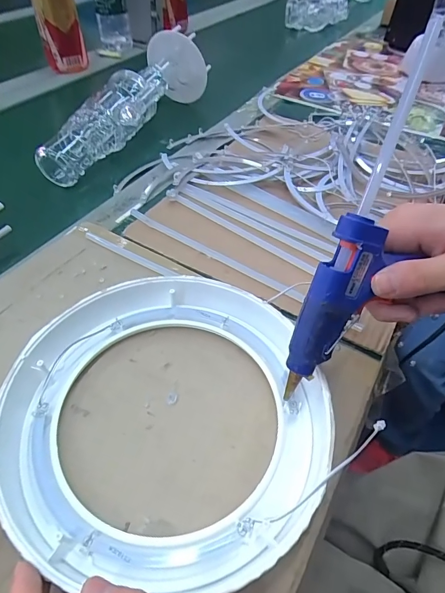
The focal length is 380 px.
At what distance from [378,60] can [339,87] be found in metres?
0.212

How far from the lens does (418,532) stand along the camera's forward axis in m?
0.332

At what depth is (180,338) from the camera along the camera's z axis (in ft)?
1.031

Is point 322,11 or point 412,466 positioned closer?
point 412,466

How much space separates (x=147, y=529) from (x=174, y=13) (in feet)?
3.292

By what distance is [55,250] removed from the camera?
15.05 inches

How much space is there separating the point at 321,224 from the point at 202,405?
235mm

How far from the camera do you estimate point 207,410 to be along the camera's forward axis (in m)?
0.282

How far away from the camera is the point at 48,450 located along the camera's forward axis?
0.816 feet

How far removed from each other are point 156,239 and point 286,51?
0.969m

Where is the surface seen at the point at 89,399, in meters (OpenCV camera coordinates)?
(-0.099, 0.077, 0.282)

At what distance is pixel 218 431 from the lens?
0.890 feet

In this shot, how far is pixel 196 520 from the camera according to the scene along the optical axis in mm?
233

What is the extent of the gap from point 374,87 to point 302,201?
443 millimetres

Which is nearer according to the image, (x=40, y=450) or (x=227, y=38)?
(x=40, y=450)

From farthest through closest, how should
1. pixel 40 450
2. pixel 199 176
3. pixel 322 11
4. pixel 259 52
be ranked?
pixel 259 52, pixel 322 11, pixel 199 176, pixel 40 450

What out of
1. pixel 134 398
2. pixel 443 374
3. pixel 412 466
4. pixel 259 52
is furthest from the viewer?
pixel 259 52

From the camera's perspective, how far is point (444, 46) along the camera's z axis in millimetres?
696

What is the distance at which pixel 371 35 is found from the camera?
951mm

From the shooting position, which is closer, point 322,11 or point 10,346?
point 10,346

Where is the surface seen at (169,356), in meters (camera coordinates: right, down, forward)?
(-0.043, 0.048, 0.307)

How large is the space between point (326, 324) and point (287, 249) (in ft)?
0.545

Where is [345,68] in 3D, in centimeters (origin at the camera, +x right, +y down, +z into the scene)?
(25.3, -47.0, 77.8)
